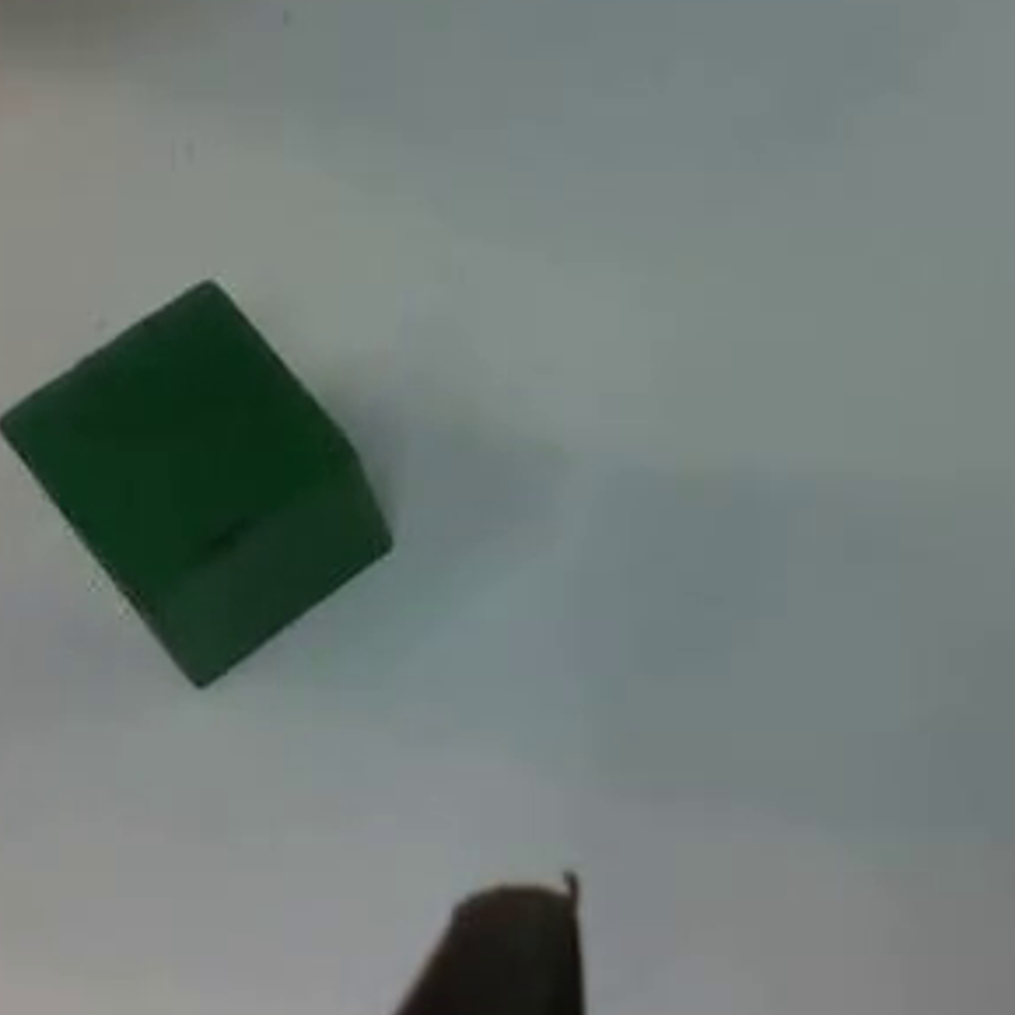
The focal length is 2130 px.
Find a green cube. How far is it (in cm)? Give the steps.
Pixel: (180, 449)
Edge pixels: (108, 346), (304, 610)
Apparent size = √((304 - 108)² + (610 - 346)²) = 329 px
True size ≈ 6.4 cm
Depth = focal length × true size / apparent size = 2130 × 6.4 / 329 = 41.4 cm
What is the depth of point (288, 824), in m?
0.41
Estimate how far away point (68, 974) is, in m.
0.40
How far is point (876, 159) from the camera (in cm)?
47.2
